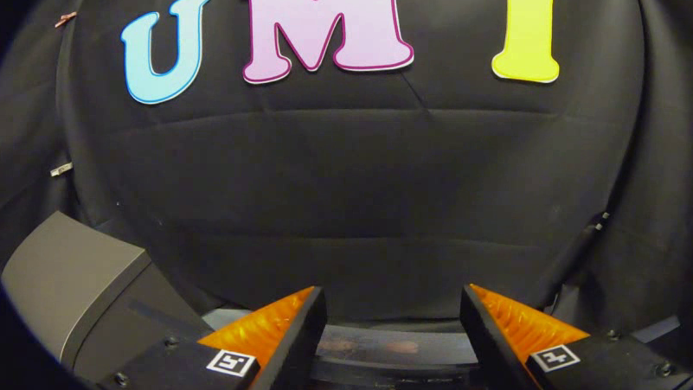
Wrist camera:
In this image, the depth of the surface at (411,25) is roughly 17 in.
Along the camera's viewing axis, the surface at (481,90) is 19 in out.
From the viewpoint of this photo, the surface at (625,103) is 16 in away.
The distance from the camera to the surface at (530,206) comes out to 24 in.
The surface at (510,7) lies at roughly 15 in from the camera.
